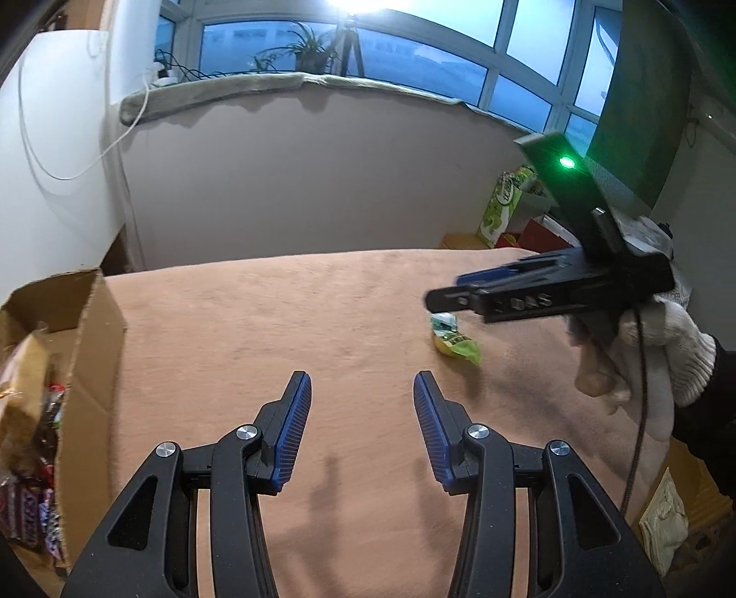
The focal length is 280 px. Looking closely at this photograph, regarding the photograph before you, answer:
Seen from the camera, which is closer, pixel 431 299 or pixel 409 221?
pixel 431 299

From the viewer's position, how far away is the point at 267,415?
88mm

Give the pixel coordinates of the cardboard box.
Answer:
[87, 349]

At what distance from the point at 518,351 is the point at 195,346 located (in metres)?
0.297

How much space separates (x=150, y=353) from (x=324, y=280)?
0.177m

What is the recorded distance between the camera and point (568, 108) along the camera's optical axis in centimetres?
124.3

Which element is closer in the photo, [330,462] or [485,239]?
[330,462]

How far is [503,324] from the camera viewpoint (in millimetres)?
278

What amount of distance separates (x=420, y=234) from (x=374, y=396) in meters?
0.755

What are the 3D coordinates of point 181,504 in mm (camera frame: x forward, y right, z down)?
(51, -50, 54)

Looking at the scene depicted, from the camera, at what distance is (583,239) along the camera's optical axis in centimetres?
11.6

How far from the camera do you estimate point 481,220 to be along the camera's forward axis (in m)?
0.906

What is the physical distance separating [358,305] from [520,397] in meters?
0.172

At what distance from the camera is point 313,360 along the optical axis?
0.211 metres

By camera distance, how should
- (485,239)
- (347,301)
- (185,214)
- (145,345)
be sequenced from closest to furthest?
(145,345) < (347,301) < (185,214) < (485,239)

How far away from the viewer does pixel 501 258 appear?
375mm

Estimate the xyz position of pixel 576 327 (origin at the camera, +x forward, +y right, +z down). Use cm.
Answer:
(14.6, 13.8, 1.4)

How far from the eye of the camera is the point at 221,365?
19.2cm
